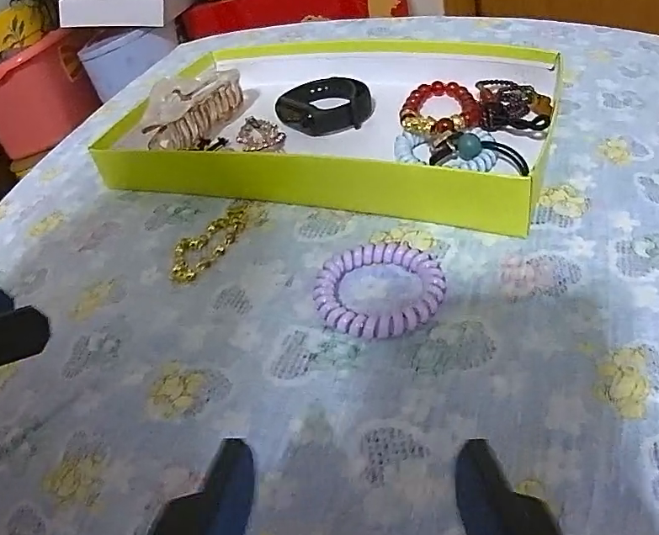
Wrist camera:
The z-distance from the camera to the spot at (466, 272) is 8 in.
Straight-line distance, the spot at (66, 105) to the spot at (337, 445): 37 in.
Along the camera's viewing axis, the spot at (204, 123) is 13 in out.
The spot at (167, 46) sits 32 in from the camera.
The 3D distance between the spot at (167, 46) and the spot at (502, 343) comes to 33 in.
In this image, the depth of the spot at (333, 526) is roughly 6 in.
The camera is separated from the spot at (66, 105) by 34 in.
